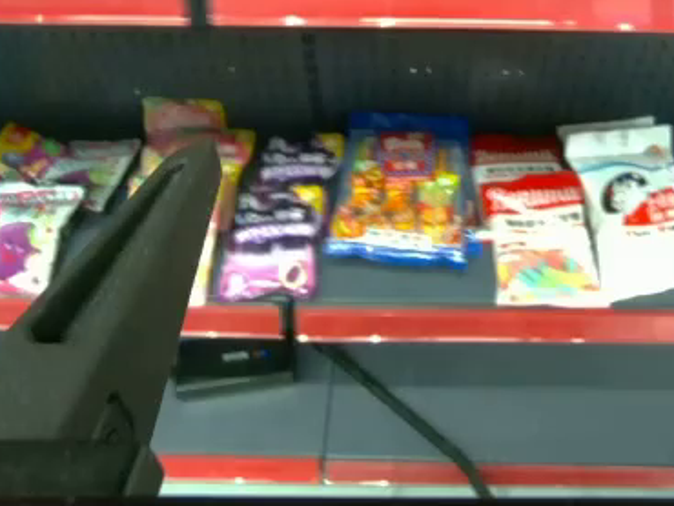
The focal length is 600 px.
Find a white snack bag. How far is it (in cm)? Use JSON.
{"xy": [651, 252], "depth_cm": 68.0}
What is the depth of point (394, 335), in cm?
65.6
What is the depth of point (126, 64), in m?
0.783
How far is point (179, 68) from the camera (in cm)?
78.5
